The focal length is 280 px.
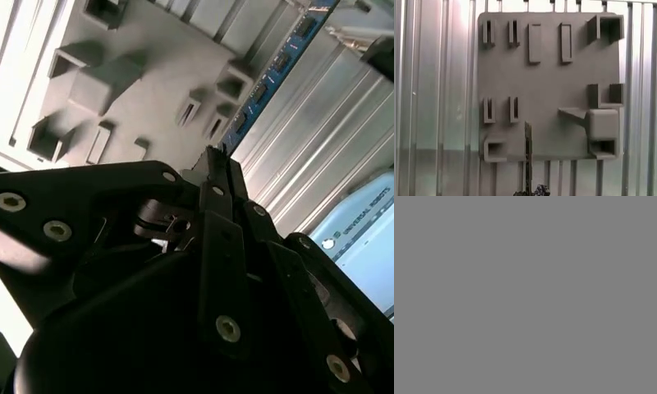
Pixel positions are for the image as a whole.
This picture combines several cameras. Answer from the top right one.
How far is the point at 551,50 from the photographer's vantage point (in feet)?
1.314

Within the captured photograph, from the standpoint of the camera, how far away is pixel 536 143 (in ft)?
1.324

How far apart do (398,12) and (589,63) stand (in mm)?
288

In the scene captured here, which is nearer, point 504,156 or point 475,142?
point 504,156

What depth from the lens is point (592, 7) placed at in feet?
1.349

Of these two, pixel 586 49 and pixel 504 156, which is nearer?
pixel 504 156

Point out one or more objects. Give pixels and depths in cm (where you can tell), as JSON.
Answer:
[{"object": "plate", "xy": [547, 86], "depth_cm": 40.2}, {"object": "ram", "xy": [527, 152]}]

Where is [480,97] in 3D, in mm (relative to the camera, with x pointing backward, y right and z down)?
(-394, -66, -1)

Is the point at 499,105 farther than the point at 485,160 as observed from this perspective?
Yes

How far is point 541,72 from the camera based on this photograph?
400 mm

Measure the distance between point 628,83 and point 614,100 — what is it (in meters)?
0.051

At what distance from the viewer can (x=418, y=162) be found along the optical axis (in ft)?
1.293

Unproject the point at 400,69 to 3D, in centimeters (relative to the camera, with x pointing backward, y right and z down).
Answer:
(-38.7, -18.3, -4.2)

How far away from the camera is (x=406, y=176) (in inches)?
15.48

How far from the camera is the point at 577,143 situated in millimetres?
409

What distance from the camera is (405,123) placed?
1.282ft

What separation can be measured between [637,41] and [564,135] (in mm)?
180

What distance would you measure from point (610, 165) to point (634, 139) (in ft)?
0.175
